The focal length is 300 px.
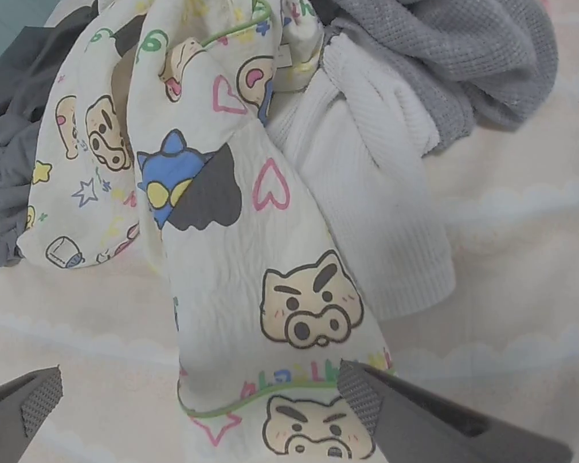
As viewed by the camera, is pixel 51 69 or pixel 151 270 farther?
pixel 51 69

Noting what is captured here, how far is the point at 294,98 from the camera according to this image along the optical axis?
7.58 inches

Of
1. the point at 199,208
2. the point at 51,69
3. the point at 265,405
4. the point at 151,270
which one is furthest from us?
the point at 51,69

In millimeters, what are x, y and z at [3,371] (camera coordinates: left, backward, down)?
(245, -168, 134)

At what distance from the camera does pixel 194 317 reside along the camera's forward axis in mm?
112

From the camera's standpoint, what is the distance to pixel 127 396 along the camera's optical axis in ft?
0.494

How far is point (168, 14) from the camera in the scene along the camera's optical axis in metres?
0.111

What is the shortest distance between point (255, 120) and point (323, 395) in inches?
4.98

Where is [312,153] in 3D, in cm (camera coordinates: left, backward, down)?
(-1.3, -16.3, -4.2)

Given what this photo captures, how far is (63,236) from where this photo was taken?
179 millimetres

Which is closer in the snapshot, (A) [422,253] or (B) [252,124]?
(B) [252,124]

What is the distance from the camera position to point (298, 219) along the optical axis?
12.9 centimetres

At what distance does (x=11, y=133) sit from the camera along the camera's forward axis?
177 millimetres

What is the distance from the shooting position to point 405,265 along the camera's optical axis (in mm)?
142

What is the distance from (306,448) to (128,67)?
230 mm

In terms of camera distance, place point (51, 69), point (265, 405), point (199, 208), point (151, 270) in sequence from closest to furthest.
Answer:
point (199, 208), point (265, 405), point (151, 270), point (51, 69)

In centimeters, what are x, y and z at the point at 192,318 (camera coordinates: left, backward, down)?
(3.7, -11.1, 3.5)

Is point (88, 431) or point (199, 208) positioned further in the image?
point (88, 431)

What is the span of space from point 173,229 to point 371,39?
145mm

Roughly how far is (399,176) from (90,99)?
18.1 cm

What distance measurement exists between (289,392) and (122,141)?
0.553ft

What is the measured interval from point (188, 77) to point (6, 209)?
0.671ft

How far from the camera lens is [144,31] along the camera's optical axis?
0.109 metres
